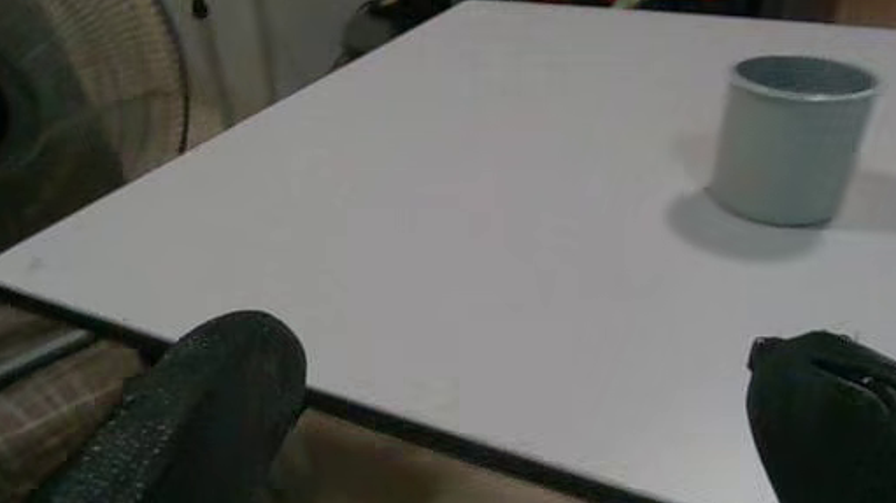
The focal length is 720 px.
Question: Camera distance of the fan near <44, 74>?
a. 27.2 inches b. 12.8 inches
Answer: a.

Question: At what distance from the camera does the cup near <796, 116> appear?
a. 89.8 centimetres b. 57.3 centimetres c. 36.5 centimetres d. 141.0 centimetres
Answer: c.

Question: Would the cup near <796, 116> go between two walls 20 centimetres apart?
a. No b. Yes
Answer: b.

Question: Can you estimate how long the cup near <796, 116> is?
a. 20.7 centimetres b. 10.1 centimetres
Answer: b.

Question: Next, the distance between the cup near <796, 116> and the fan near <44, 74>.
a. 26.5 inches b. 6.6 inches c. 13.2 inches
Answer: a.

